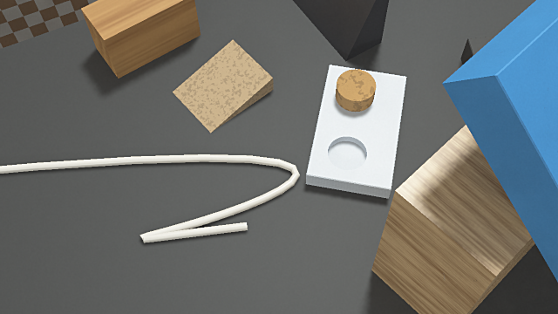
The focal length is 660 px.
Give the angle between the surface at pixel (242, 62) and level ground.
14°.
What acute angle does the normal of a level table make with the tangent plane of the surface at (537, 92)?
51°.
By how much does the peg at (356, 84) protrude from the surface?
12 millimetres.
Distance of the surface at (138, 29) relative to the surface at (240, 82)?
73 millimetres.
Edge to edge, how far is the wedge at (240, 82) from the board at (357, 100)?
34 millimetres.
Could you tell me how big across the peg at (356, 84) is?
25 millimetres.
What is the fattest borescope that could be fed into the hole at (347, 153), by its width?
24 millimetres.
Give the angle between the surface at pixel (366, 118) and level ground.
0°.
